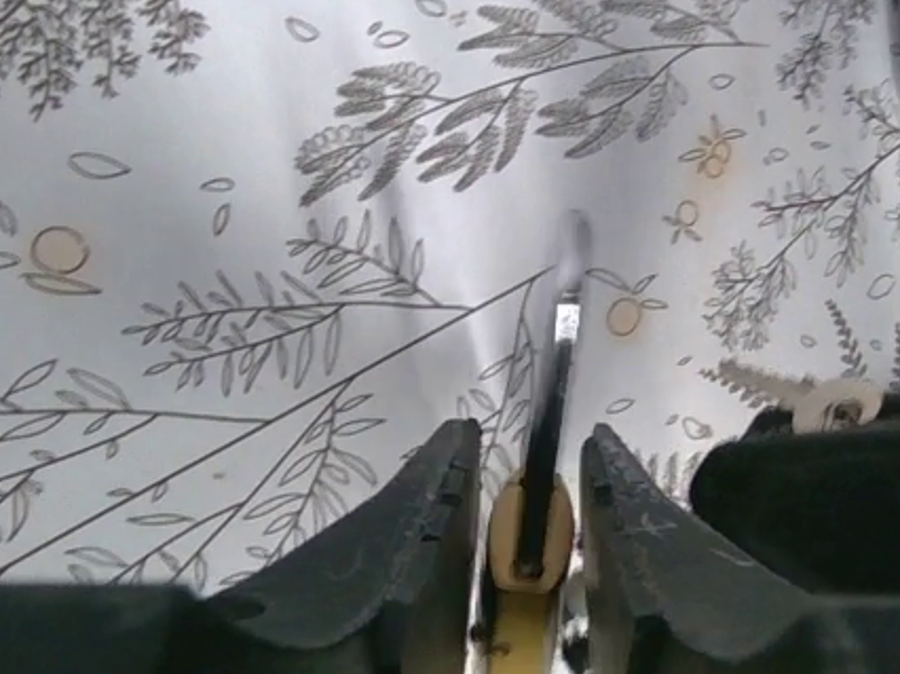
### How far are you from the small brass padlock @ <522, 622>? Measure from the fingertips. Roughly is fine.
Estimated at 30 millimetres.

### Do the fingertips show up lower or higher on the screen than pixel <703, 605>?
In the picture, the fingertips appear higher than pixel <703, 605>.

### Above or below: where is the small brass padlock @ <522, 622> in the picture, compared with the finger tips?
In the picture, the small brass padlock @ <522, 622> is below the finger tips.

